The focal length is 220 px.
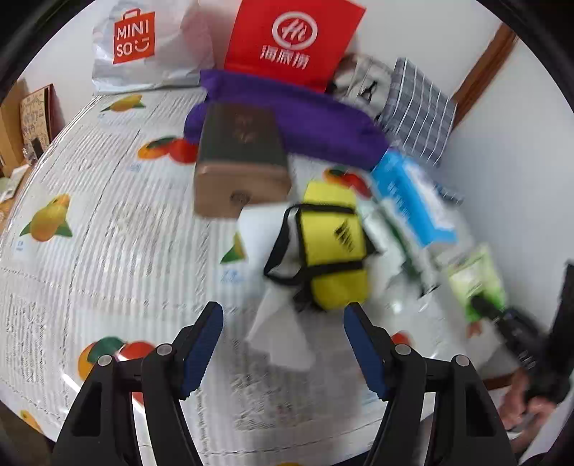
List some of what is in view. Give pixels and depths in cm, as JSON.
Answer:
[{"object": "brown-ended box", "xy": [240, 161], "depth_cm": 16.1}, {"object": "yellow pouch", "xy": [335, 247], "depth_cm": 16.9}, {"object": "white block", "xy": [265, 229], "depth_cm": 17.4}]

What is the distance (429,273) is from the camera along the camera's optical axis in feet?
0.624

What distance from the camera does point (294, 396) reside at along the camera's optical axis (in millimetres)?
147

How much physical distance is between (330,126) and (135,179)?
346 mm

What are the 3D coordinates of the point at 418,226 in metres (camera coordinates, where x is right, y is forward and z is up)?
(0.172, 0.243, 0.028)

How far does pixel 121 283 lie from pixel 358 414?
9.31 inches

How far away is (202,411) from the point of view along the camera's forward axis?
120mm

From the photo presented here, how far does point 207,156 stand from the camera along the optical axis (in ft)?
0.507

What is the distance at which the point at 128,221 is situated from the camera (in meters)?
0.169

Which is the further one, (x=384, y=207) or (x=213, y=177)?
(x=384, y=207)

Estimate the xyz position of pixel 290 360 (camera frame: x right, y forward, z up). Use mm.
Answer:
(5, 162, -90)

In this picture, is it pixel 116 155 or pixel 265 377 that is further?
pixel 116 155

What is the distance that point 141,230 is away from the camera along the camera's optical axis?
17.0 centimetres

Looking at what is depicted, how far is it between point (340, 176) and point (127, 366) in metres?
0.317

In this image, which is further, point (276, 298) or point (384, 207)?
point (384, 207)

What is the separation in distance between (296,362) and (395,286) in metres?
0.150

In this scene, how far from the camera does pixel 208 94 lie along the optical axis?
0.247 metres

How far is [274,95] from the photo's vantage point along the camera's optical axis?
0.357m
